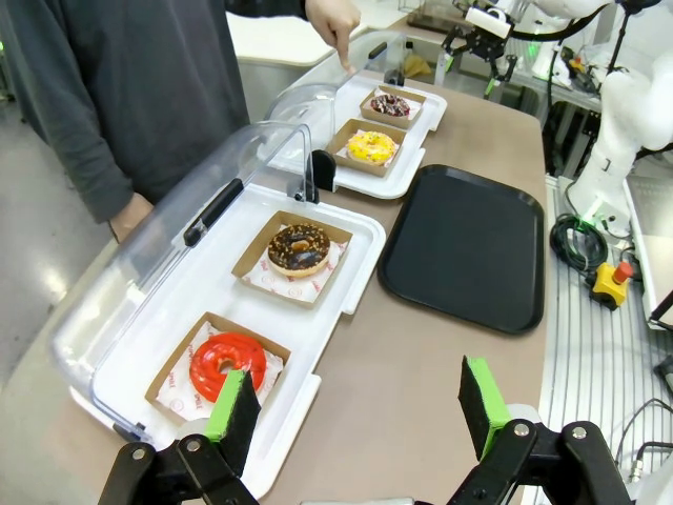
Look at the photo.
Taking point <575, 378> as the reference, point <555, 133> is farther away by 116.7 centimeters.
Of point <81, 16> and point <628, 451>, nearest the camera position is point <81, 16>.
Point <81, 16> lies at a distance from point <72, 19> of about 1.5 centimeters.
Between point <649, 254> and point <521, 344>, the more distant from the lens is point <649, 254>.
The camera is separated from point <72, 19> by 37.5 centimeters.
